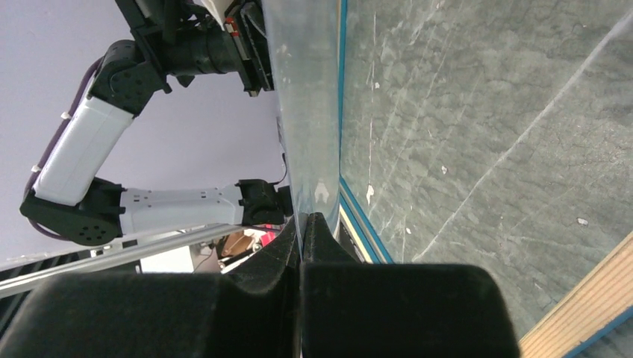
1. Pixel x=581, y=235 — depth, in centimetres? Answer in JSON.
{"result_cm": 15.0}
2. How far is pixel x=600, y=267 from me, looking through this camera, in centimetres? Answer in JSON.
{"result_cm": 14.5}
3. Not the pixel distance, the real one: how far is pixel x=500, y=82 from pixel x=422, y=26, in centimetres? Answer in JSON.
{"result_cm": 7.7}
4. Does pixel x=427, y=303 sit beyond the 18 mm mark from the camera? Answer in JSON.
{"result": true}
